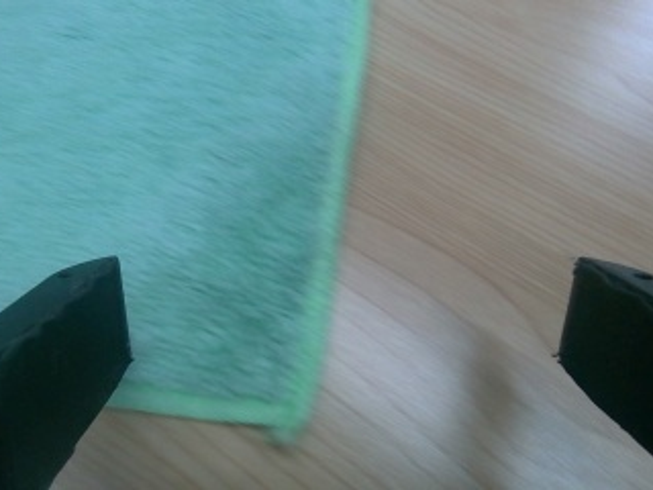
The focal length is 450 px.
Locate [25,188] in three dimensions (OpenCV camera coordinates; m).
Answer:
(-0.094, -0.017, 0.133)

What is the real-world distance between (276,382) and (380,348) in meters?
0.03

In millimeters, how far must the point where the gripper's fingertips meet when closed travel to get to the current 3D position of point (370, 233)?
23

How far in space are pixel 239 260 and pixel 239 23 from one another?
0.10 meters

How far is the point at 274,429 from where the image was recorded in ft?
0.35

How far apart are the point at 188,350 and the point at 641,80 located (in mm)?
178

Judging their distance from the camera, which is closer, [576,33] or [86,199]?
[86,199]

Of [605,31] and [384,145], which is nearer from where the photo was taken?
[384,145]

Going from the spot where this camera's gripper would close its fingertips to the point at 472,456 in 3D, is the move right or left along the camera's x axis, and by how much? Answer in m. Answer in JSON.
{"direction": "right", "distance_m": 0.032}

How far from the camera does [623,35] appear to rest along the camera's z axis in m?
0.17

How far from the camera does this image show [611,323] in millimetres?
77

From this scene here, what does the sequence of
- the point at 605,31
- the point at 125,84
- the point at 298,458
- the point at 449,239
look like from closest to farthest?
1. the point at 298,458
2. the point at 449,239
3. the point at 125,84
4. the point at 605,31

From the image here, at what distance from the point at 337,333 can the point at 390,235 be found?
3.3cm

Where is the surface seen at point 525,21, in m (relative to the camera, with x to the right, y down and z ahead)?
(0.077, -0.087, 0.175)

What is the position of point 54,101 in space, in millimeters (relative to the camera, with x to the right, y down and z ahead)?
(-95, -50, 148)

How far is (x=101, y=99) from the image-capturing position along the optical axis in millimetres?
150

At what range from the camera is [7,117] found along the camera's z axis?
145 millimetres

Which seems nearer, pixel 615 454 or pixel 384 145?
pixel 615 454

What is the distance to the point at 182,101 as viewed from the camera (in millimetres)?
150

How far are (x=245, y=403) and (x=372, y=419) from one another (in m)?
0.03

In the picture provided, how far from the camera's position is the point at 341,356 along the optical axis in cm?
11.6

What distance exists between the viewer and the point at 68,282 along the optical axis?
2.83 inches

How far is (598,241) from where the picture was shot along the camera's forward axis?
133mm

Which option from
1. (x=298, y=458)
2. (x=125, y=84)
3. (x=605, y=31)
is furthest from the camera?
(x=605, y=31)

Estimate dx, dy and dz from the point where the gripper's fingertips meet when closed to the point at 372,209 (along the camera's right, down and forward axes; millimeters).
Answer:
(11, -17, 22)

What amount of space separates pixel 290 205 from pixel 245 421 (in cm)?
6.2

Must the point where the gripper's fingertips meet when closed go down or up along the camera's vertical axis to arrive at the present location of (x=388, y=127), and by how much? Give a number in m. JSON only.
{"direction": "up", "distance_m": 0.046}
